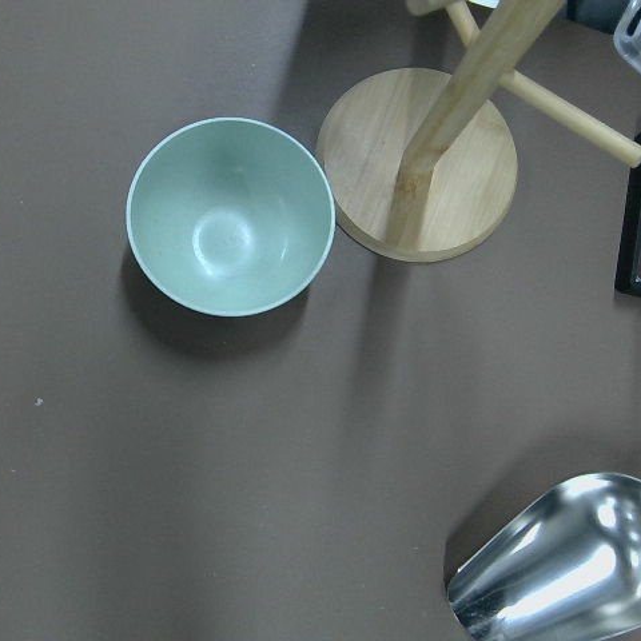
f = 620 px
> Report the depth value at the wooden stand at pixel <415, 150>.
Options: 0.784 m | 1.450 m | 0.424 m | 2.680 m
0.424 m
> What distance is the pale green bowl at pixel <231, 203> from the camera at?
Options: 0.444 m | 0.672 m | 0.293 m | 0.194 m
0.444 m
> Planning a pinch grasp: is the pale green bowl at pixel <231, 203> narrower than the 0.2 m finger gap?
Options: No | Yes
Yes
